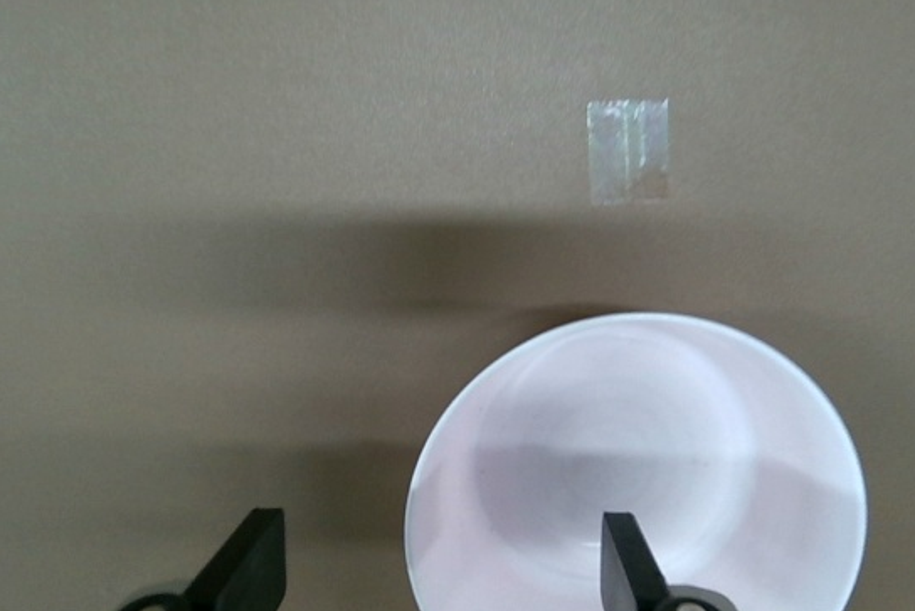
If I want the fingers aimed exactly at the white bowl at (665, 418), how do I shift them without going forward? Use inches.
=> right 2.7 / up 0.6
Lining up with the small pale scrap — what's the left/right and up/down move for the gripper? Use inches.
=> right 2.1 / up 4.2
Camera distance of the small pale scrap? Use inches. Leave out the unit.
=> 7.6
